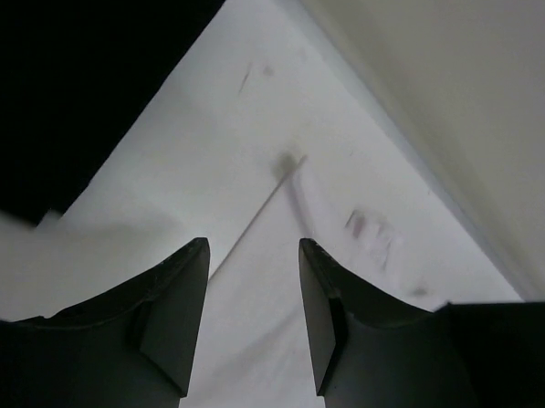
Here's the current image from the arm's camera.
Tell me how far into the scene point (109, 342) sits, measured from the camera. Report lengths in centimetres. Depth: 5.9 cm.
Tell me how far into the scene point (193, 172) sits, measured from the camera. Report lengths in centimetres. Depth: 21.3 cm.
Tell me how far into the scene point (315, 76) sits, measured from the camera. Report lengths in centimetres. Depth: 27.3 cm.
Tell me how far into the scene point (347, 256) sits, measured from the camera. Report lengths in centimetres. Depth: 29.0 cm.
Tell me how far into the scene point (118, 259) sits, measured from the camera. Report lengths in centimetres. Depth: 18.7 cm.
